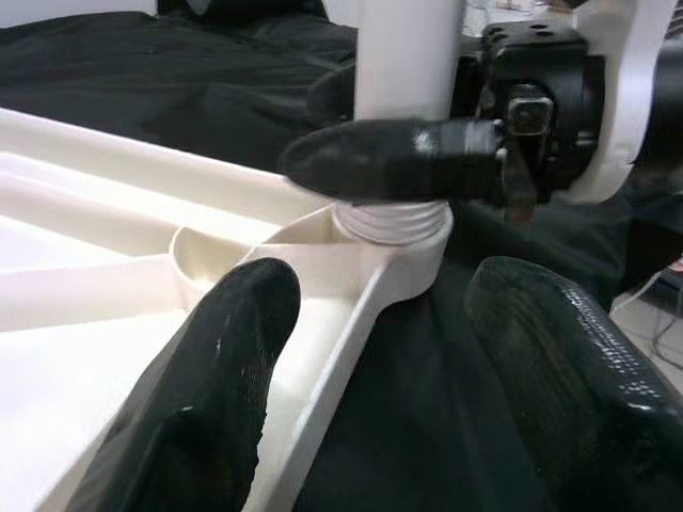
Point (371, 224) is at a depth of 18.2 centimeters.
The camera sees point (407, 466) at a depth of 16.1 centimeters.
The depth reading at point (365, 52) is 15.4 centimeters.
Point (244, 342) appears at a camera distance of 7.0 centimeters.
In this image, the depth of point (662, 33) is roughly 12.0 centimeters.
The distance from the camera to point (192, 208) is 23.0 centimeters.
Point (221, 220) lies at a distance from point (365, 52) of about 11.1 centimeters.
